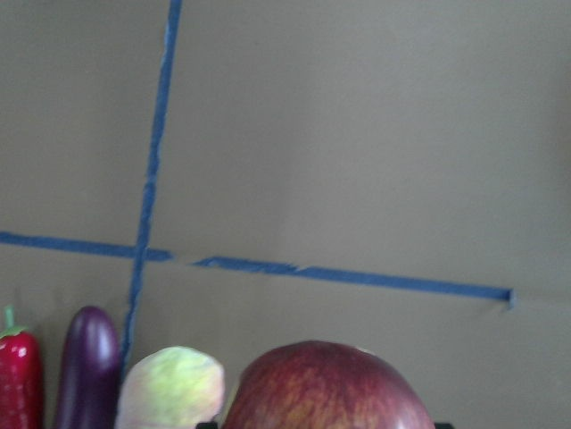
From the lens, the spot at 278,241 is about 13.5in away.
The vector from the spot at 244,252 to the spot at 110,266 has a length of 4.4in.
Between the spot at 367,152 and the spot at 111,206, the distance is 8.7in.
